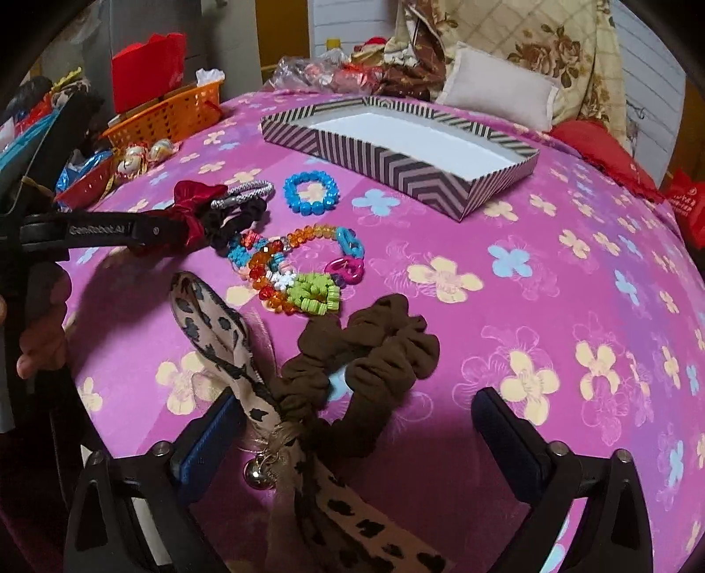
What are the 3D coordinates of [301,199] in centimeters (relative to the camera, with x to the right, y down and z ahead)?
(-4.6, -9.8, 21.6)

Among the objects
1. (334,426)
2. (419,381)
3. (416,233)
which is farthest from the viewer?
(416,233)

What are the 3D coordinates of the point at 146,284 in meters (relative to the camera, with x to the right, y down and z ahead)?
(-0.159, -0.022, 0.162)

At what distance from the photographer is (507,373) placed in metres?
0.12

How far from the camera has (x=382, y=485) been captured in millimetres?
93

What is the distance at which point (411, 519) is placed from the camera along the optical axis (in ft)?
0.27

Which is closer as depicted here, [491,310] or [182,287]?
[182,287]

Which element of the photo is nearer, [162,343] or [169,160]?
[162,343]

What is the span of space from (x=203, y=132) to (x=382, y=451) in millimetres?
706

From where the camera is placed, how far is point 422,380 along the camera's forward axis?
120mm

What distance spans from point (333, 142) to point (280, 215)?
0.11 metres

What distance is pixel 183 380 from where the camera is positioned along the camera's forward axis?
119 mm

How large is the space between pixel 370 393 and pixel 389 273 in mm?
83

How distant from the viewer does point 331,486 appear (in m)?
0.08

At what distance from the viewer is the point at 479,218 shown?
0.20 m

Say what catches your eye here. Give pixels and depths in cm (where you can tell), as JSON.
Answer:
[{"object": "white floor", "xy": [397, 146]}, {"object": "brown scrunchie", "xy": [366, 353]}, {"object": "leopard-print ribbon", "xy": [220, 335], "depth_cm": 10.6}]

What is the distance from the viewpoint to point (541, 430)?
0.328 feet

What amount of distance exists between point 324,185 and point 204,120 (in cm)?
54.2
